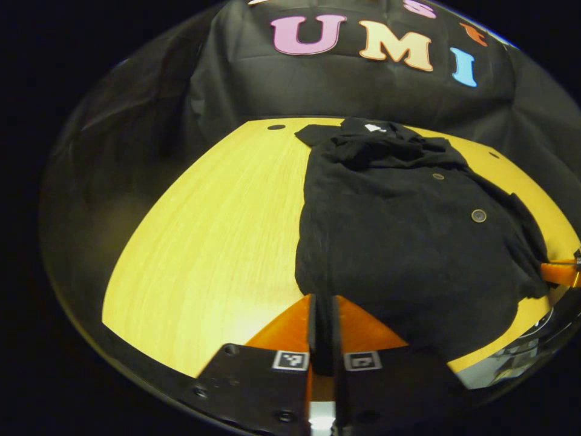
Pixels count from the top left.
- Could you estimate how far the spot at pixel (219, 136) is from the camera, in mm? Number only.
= 790
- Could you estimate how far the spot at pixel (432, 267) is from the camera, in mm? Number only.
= 130
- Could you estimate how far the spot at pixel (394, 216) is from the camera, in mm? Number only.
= 185
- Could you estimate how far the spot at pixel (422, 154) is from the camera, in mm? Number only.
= 255
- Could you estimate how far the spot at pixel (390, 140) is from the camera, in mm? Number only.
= 257
